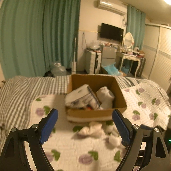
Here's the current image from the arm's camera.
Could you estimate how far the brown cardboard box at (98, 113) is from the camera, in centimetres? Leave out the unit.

25.0

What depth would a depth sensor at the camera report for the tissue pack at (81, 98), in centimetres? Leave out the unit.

22.4

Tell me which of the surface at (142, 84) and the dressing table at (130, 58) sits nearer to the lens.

surface at (142, 84)

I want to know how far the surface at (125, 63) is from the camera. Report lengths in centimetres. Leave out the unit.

227.9

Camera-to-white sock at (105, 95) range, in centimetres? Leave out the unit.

35.2

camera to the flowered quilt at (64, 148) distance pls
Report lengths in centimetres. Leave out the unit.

20.6

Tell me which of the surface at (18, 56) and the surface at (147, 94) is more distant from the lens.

surface at (18, 56)

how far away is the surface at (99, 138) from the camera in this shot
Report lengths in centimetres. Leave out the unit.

25.6

